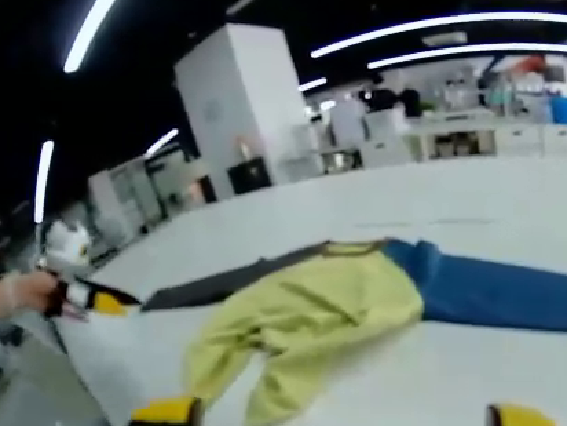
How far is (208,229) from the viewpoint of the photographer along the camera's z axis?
1.135 metres

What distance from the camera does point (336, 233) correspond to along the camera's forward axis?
2.012 ft

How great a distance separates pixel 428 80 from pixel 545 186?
6.280 m

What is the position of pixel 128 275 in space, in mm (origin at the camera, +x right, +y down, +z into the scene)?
(-622, 208, 1009)

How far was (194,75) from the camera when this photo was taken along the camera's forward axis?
309.0 centimetres

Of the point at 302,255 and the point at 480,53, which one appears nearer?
the point at 302,255

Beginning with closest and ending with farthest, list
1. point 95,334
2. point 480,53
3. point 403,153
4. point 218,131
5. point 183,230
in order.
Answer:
point 95,334, point 183,230, point 403,153, point 218,131, point 480,53

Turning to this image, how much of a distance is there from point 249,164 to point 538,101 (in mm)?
2899

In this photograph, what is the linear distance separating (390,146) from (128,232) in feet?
17.742

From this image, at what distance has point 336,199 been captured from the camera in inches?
34.68

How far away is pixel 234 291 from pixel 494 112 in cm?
586.8

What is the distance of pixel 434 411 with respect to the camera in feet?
0.552

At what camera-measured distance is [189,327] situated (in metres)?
0.459

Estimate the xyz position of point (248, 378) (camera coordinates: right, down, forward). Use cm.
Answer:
(-4.8, 18.7, 29.4)

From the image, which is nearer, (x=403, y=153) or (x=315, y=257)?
(x=315, y=257)

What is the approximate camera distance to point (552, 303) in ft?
0.660

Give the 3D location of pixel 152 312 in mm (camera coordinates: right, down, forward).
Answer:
(-308, 205, 581)

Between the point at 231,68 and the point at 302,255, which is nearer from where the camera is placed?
the point at 302,255

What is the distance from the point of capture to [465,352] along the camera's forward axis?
21.0 centimetres

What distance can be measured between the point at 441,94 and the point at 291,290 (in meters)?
6.381

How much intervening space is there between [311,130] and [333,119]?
10.78 inches

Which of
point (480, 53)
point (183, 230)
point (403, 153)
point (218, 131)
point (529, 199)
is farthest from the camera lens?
point (480, 53)

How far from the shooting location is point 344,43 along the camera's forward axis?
182.98 inches
